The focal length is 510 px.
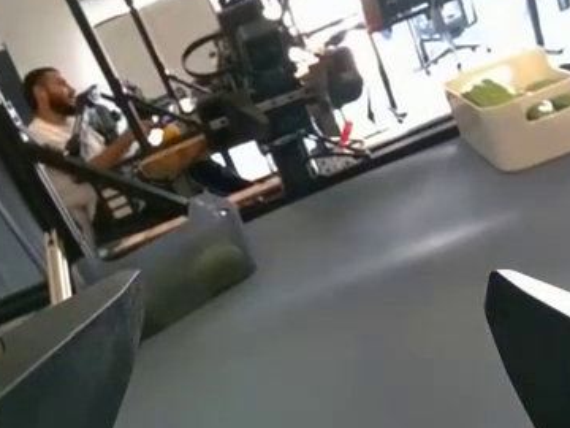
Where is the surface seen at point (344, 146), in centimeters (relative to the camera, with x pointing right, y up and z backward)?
(9.1, 10.3, -79.8)

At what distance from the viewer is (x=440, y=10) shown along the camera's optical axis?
3.820m

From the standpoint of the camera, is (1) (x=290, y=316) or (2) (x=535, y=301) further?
(1) (x=290, y=316)

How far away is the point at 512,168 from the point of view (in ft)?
1.870

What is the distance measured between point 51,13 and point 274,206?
131.47 inches

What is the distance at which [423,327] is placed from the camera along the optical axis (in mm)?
392

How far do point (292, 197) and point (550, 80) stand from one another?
37.9 centimetres

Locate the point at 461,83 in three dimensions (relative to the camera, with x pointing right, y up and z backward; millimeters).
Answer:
(234, 173, -685)

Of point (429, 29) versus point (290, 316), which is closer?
point (290, 316)

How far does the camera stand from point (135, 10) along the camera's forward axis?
3.239 m

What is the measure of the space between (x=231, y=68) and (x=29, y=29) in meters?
3.483

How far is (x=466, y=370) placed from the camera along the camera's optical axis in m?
0.335

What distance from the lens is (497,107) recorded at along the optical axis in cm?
54.6

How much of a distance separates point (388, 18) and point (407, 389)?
382.2 cm

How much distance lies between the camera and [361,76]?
58.6 centimetres

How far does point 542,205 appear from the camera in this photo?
19.05 inches

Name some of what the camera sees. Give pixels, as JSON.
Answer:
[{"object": "person", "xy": [68, 110]}]

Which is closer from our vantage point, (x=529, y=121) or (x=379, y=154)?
(x=529, y=121)
